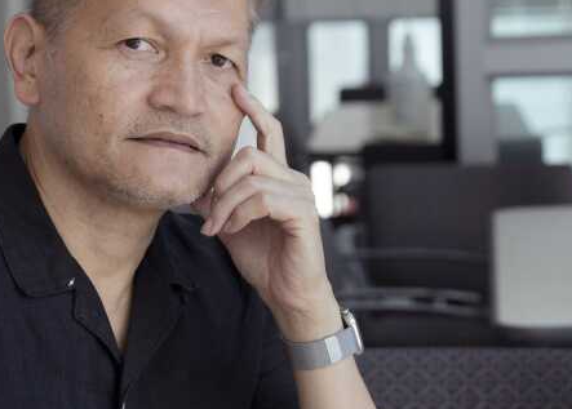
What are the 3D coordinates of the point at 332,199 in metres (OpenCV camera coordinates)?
(0.17, -0.02, 6.68)

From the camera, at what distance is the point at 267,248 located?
164 centimetres

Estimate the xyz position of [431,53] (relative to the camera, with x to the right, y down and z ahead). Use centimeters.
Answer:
(73, -76, 926)

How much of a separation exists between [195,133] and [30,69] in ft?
0.53

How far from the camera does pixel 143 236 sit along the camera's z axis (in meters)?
1.55

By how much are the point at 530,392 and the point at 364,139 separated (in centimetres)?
376

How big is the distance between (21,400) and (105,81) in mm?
268

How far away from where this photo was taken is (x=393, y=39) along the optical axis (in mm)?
8956

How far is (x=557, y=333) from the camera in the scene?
9.18 ft

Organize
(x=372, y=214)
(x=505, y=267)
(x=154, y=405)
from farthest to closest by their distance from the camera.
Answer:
(x=372, y=214) → (x=505, y=267) → (x=154, y=405)

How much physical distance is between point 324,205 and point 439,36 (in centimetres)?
312

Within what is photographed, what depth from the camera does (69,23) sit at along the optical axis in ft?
4.96

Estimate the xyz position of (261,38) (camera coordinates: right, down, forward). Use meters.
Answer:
(-0.13, -0.85, 9.36)

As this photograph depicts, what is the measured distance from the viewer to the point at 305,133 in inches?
355

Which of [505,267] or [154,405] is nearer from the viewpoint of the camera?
[154,405]

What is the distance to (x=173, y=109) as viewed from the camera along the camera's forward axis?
149cm

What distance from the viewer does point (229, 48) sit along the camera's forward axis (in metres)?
1.53

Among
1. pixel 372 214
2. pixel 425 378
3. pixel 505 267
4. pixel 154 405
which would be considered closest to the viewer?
pixel 154 405

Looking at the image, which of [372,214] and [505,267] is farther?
[372,214]

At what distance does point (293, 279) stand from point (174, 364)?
5.1 inches

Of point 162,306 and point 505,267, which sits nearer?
point 162,306

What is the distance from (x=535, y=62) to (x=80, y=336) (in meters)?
3.09

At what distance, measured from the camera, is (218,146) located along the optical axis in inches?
60.0
